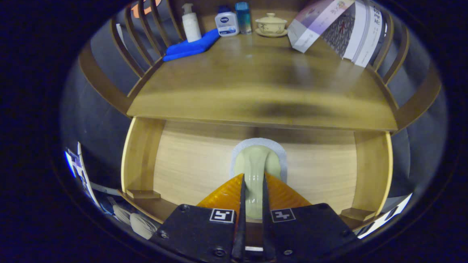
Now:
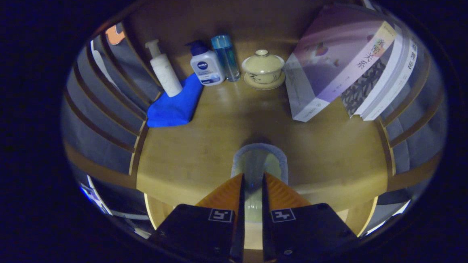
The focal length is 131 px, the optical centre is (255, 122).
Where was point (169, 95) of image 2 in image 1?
[189, 40]
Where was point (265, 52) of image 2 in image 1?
[273, 14]
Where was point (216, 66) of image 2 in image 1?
[234, 21]
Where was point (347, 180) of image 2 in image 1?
[348, 97]
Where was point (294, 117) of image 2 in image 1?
[293, 46]
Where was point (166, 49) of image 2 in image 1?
[196, 11]
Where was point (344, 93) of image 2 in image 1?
[335, 45]
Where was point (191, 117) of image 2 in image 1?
[206, 51]
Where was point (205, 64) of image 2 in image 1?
[226, 19]
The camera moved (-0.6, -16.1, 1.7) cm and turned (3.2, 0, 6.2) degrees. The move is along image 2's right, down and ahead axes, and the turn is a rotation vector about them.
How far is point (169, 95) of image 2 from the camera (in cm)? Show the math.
In image 1: (189, 40)
Lens distortion: too large to triangulate
Depth by eye ≈ 27.4 cm
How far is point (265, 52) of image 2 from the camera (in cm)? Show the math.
In image 1: (273, 14)
Lens distortion: too large to triangulate
Depth by eye ≈ 22.1 cm
